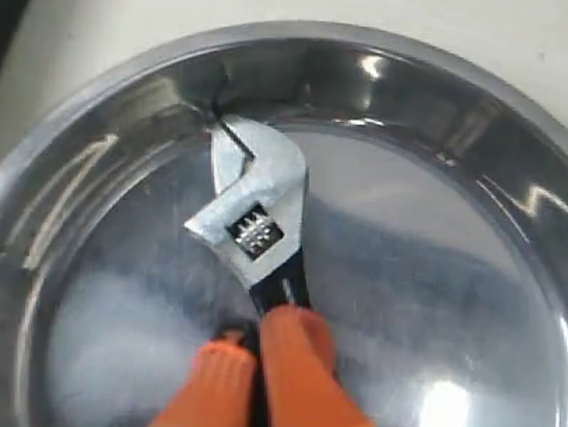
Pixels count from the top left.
What is the distance between the camera and the point at (277, 38)?
Options: 54.6 inches | 16.4 inches | 29.9 inches | 9.0 inches
9.0 inches
How far from the camera would you say the point at (93, 314) is?
Options: 16.8 inches | 9.7 inches
9.7 inches
Is the point at (297, 406) nearer than 2 inches to the camera or not?
Options: No | Yes
No
Say how far the point at (319, 296) is from the point at (549, 409).
Options: 3.3 inches | 6.1 inches
3.3 inches
What is the Euclidean distance between the point at (277, 38) and the point at (448, 262)?
Options: 3.9 inches | 2.0 inches
3.9 inches
What is the distance between the point at (93, 314) and the point at (101, 200), measured point to point?
Options: 1.6 inches | 0.7 inches
1.6 inches
How far off is the point at (549, 409) from whoever took this picture?
Options: 4.4 inches | 9.2 inches
9.2 inches
What's the camera depth reading for the point at (448, 262)?
Options: 9.7 inches | 5.2 inches | 2.7 inches | 1.4 inches
9.7 inches
